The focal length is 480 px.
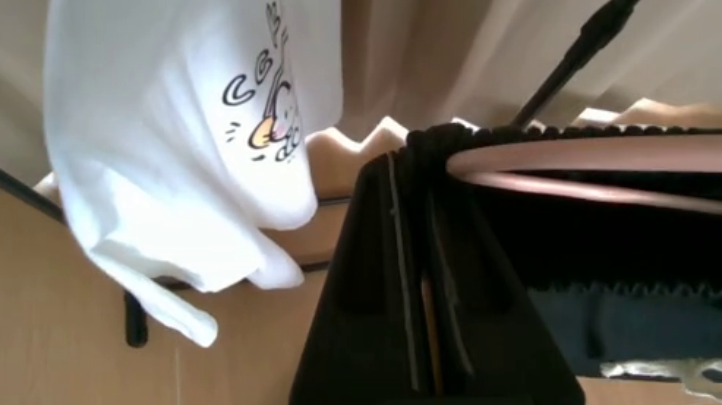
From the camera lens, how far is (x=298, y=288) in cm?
119.8

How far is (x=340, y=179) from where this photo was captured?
1.268 m

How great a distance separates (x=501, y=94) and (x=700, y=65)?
1.687 ft

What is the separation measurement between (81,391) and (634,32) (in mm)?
1435

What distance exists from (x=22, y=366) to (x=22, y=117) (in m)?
0.576

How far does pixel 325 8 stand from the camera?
638 millimetres

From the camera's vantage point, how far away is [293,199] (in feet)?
2.395

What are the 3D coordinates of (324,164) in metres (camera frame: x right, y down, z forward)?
(-0.100, -0.104, 1.279)

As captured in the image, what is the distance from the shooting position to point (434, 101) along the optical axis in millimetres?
1154

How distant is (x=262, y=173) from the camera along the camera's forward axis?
0.597 metres

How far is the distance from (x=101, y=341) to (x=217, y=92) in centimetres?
96.5

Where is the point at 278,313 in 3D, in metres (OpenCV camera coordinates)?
(-0.202, 0.271, 1.173)

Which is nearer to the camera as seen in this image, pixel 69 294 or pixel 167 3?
pixel 167 3

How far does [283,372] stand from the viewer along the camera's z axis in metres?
1.122

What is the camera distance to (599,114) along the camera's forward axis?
4.464 ft

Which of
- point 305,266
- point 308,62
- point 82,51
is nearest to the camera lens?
point 82,51

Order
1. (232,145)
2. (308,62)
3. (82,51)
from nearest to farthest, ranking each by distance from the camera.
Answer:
1. (82,51)
2. (232,145)
3. (308,62)

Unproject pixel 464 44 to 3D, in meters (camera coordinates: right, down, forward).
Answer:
(0.203, -0.312, 0.923)

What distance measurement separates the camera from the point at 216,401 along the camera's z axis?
1.085 meters

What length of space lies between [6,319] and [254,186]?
3.015ft

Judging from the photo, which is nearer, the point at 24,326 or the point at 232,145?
the point at 232,145

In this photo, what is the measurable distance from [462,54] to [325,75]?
12.83 inches

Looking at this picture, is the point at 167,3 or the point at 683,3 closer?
the point at 167,3
